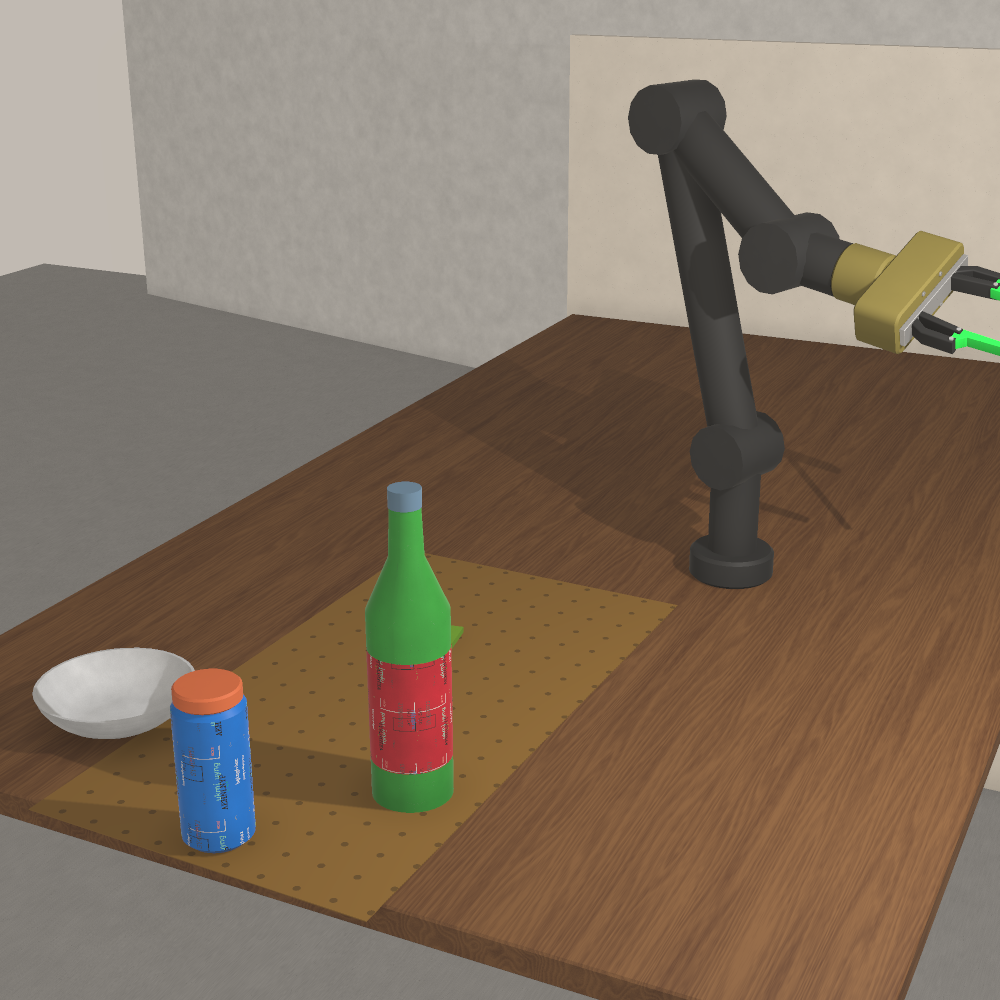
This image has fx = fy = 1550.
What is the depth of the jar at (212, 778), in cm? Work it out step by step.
True size ≈ 16.0 cm
Edge pixels: (205, 669), (218, 852)
Size in pixels = √((218 − 205)² + (852 − 669)²) = 183 px
Distance = focal length × true size / size in pixels = 1550 × 16.0 / 183 = 135.5 cm
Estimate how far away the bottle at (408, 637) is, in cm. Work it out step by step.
True size ≈ 30.7 cm
Edge pixels: (405, 482), (412, 812)
Size in pixels = √((412 − 405)² + (812 − 482)²) = 330 px
Distance = focal length × true size / size in pixels = 1550 × 30.7 / 330 = 144.2 cm
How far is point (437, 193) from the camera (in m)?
5.699
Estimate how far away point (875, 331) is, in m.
1.596
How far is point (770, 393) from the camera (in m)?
2.606
